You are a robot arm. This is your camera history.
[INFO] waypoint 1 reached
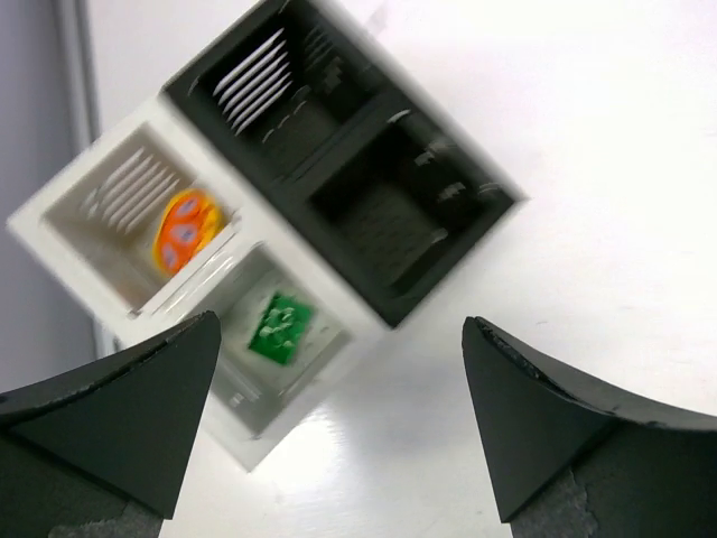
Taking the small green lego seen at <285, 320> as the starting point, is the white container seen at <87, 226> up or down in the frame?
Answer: up
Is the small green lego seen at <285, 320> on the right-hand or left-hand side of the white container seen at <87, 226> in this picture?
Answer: right
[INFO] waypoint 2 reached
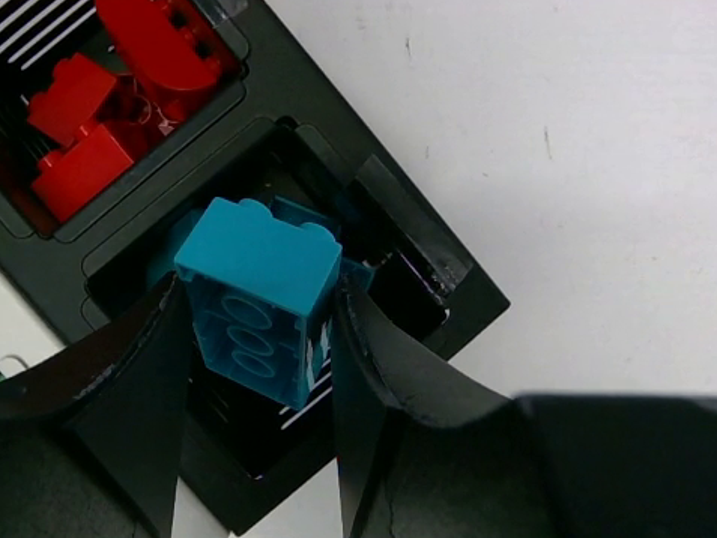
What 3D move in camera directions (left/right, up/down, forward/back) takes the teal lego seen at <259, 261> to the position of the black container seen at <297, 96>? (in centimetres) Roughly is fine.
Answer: right: 1, up: 4, forward: 4
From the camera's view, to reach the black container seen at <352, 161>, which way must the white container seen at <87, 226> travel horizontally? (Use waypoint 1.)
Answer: right
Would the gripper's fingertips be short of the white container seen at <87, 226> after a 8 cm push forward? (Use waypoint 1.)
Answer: Yes.
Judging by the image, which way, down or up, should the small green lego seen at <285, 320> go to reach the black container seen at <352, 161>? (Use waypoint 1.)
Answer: up
